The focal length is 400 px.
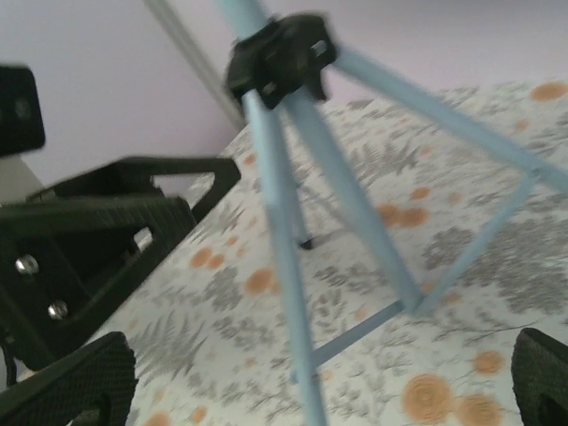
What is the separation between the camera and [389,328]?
36.6 centimetres

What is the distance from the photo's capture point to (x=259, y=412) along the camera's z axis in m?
0.379

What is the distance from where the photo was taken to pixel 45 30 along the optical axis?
0.690m

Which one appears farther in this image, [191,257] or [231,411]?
[191,257]

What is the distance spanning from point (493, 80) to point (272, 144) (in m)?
0.479

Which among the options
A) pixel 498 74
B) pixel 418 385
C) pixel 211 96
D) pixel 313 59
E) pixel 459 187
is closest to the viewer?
pixel 313 59

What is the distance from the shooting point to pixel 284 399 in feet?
1.232

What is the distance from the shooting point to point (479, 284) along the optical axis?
0.348 meters

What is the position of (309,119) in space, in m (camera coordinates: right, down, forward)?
(0.014, -0.050, 0.213)

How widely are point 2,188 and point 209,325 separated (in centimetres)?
34.0

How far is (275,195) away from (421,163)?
0.358m

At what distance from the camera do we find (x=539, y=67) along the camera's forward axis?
19.27 inches

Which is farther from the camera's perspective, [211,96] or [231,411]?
[211,96]

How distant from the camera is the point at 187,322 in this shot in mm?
531

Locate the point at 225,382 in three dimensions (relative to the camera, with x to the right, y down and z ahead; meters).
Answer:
(-0.060, 0.178, 0.427)

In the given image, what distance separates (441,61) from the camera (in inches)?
22.21

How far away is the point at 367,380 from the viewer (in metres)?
0.343

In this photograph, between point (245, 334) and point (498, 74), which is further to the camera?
point (498, 74)

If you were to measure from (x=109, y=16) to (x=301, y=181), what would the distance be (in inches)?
18.88

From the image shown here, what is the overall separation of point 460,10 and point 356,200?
1.297 ft

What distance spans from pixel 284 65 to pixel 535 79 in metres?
0.475

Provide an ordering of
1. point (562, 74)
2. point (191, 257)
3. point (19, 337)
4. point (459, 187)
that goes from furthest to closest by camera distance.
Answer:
point (191, 257)
point (562, 74)
point (459, 187)
point (19, 337)

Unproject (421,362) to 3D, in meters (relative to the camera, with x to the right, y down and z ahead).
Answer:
(0.116, 0.126, 0.327)
